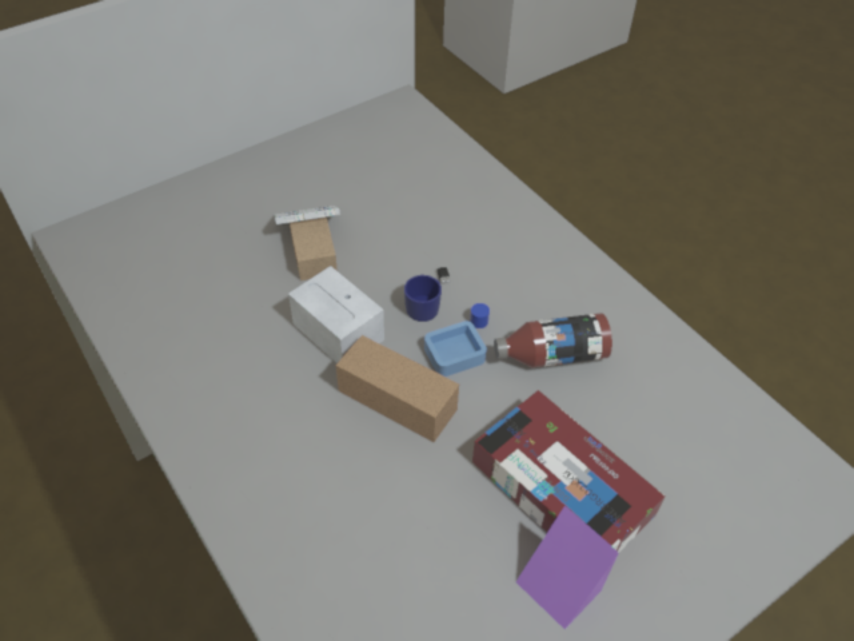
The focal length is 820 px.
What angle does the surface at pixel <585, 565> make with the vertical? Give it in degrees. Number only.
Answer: 32
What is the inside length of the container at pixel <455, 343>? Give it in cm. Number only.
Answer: 6
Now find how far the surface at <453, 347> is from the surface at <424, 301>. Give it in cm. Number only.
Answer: 10
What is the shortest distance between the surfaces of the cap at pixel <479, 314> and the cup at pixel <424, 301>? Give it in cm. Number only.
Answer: 5
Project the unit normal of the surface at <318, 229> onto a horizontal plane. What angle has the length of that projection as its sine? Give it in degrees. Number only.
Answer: 0
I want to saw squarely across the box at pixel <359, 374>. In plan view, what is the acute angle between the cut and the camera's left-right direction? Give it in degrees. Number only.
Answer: 60
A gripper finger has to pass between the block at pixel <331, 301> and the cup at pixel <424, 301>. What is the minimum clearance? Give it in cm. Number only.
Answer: 5
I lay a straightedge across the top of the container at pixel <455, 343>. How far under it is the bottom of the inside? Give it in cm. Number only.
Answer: 2
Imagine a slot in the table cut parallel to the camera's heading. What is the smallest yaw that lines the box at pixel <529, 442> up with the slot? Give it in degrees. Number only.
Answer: 43
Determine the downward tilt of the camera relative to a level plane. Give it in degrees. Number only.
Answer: 50
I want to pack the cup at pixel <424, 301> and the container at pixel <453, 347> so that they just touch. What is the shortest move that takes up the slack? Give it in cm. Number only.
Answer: 4
